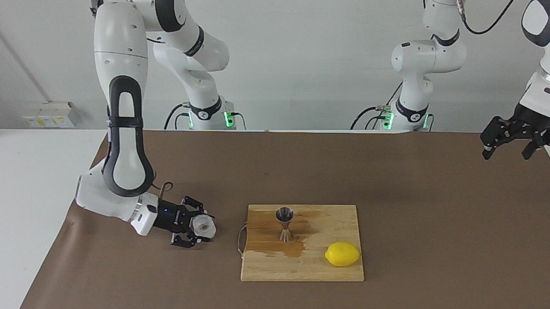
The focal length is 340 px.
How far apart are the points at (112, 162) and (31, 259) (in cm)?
47.9
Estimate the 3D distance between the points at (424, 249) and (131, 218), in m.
0.79
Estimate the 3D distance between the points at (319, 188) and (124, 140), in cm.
58.7
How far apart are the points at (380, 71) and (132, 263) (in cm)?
146.6
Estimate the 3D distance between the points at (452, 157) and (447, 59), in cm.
32.5
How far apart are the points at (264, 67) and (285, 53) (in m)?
0.14
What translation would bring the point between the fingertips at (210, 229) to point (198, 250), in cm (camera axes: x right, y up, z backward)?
-2.6, -5.7, 3.5
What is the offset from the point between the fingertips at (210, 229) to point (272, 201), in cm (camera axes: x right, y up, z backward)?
17.6, 8.0, -7.1
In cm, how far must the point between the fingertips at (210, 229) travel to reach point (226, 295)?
20.9
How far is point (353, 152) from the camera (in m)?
1.20
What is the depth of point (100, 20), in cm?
71.2
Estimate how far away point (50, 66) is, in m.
1.69
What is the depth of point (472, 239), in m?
0.99
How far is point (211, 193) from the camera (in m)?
1.08
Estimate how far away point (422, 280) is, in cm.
91.8
